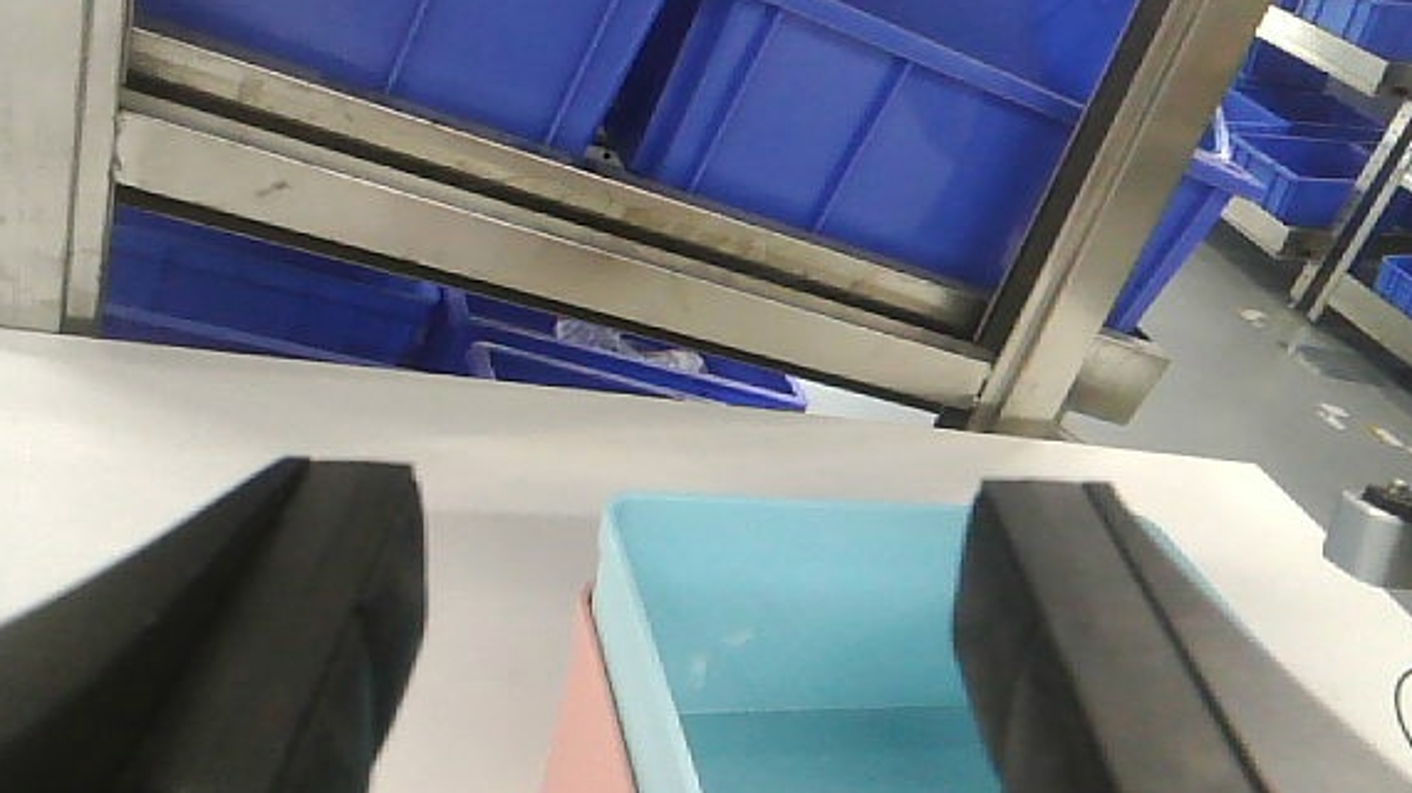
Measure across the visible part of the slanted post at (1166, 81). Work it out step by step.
True span ≈ 7.0 cm
Edge pixels: (1116, 57), (1214, 105)
Span in the image = sqrt((1214 - 1116)^2 + (105 - 57)^2) = 109 px
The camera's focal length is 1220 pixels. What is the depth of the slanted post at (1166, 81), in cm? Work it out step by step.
Distance = focal length * true span / span in the image = 1220 * 7.0 / 109 = 78.3 cm
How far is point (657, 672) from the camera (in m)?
0.366
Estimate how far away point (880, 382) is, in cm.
88.8
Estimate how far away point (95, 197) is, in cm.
61.2
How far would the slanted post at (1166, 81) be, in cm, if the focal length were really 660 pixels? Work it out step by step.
Distance = focal length * true span / span in the image = 660 * 7.0 / 109 = 42.4 cm
